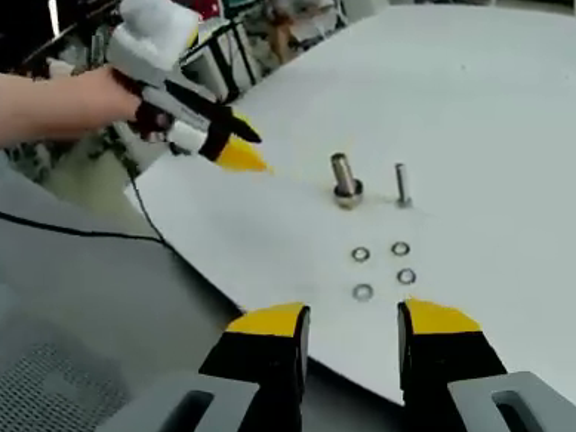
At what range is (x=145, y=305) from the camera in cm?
37.1

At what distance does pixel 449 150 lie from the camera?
0.370 meters

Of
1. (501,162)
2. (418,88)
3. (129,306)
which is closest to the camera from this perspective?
(501,162)

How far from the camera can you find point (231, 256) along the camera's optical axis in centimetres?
38.1

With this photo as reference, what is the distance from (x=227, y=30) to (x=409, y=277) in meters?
0.707

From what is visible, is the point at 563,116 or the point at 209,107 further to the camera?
the point at 563,116

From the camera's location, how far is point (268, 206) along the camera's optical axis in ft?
1.382

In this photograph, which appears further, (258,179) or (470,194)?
(258,179)

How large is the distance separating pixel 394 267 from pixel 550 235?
6.60 inches

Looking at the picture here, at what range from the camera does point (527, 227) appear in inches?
10.02

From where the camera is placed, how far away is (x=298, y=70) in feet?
2.439

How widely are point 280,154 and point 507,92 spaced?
0.404 meters

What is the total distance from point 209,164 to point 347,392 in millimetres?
441

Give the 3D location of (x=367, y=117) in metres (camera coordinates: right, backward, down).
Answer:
(0.130, -0.486, -0.161)

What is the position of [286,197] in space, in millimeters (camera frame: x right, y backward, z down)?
(-2, -421, -25)

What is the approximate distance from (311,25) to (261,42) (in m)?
1.101

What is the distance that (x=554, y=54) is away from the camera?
43.5 cm

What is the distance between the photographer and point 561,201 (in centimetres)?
24.9

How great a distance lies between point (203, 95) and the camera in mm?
290

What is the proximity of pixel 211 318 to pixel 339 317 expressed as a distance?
14.4 cm

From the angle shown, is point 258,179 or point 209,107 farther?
point 258,179

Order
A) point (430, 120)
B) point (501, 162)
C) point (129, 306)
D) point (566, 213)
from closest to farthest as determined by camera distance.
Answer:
1. point (566, 213)
2. point (501, 162)
3. point (129, 306)
4. point (430, 120)

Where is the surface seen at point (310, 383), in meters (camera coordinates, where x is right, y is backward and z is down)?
(0.013, -0.249, 0.149)
